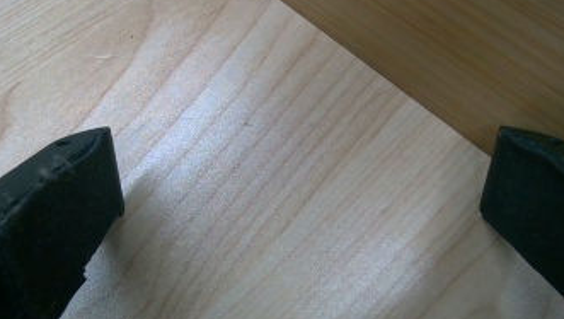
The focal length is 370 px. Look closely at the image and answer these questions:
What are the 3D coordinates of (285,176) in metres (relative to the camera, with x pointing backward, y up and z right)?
(-0.098, -0.004, 0.001)

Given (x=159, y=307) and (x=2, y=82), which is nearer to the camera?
(x=159, y=307)

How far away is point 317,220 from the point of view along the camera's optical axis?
0.308ft

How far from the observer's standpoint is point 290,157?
0.100 metres

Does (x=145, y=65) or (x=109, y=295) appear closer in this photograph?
(x=109, y=295)

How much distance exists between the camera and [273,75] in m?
0.109

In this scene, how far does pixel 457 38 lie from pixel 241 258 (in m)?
0.071

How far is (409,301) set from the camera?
0.287ft

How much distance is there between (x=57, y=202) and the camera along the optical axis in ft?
0.208

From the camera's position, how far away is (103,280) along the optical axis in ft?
0.287

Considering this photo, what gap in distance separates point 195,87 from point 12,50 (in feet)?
0.192

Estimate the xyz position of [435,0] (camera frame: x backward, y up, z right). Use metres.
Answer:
(-0.079, 0.034, 0.033)

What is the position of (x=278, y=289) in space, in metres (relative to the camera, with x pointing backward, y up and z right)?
(-0.088, -0.031, -0.001)

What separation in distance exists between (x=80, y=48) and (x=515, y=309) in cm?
13.7

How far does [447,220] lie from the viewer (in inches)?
3.71

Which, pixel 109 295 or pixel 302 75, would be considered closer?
pixel 109 295

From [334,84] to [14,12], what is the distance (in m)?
0.105

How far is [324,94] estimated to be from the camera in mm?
107

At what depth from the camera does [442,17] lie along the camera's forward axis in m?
0.081

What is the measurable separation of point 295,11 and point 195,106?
0.148ft
